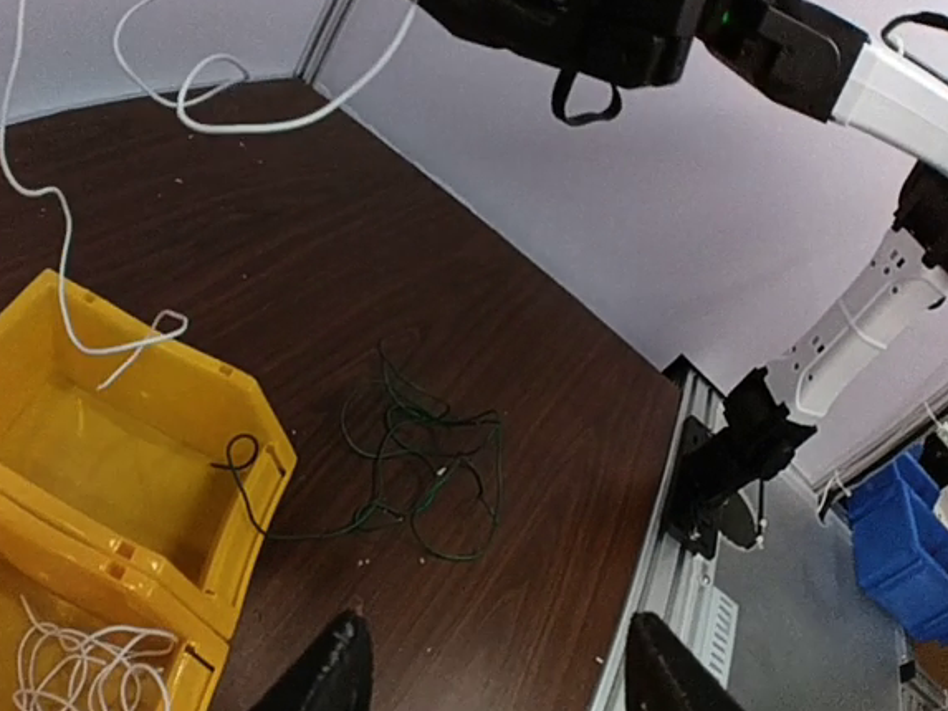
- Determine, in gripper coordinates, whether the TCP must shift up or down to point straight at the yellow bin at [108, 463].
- Down.
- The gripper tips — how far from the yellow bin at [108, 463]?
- 28.2 cm.
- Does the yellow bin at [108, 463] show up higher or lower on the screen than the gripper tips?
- Higher.
